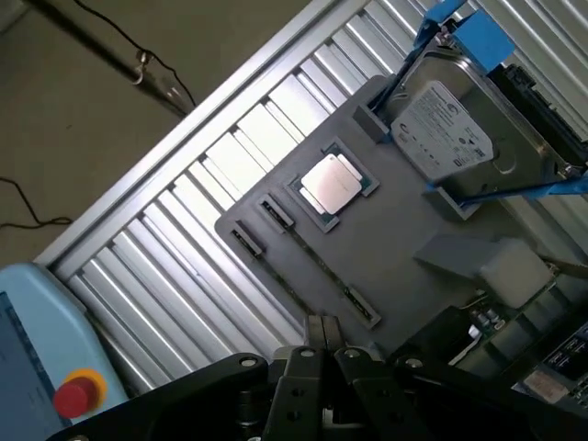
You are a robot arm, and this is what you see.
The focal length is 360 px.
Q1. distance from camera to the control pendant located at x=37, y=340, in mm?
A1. 305

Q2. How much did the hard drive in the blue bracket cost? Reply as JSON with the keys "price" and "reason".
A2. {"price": null, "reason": "The photo doesn't show what the drive cost."}

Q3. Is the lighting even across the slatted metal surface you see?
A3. No, some of the slats have bright glare while others are dimmer.

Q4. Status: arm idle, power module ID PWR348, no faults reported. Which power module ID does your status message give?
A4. PWR348

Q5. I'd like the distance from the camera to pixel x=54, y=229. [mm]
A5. 1264

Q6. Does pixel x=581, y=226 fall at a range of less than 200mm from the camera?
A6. No

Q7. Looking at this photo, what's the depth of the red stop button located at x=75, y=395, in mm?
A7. 286

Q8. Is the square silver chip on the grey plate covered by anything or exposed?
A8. The chip is exposed, with its shiny top in plain view.

